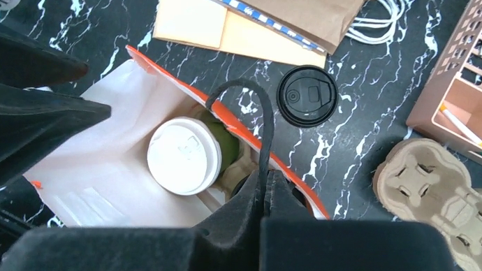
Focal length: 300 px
1. If a printer prints this photo starting from its top edge, which of the black lid or the white-lidded paper cup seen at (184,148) gets printed first?
the black lid
2. Suppose the white-lidded paper cup leans over sideways onto the black lid. Which side of the white-lidded paper cup should be propped, right or left, camera's view?
right
3. Moving the center of a region of interest from the black lid over to the white-lidded paper cup, is the horizontal move to the right or left?
left
